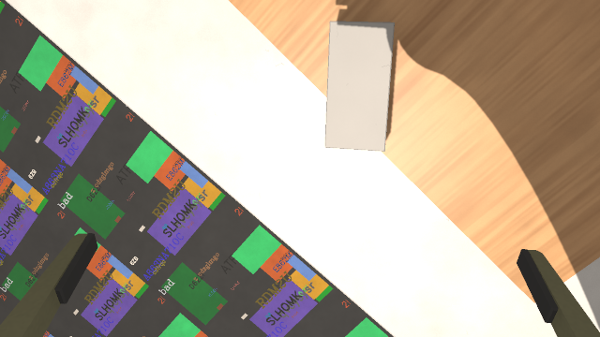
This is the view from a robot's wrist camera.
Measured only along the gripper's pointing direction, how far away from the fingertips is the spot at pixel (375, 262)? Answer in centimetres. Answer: around 21 centimetres
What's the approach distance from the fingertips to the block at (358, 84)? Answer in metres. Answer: around 0.22 metres
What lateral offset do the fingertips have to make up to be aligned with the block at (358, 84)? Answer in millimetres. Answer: right 30 millimetres
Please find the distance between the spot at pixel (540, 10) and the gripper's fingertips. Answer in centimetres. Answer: around 30 centimetres
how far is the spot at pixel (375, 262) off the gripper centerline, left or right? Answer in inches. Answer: right 2 inches
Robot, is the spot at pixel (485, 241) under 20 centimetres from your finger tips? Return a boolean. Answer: false
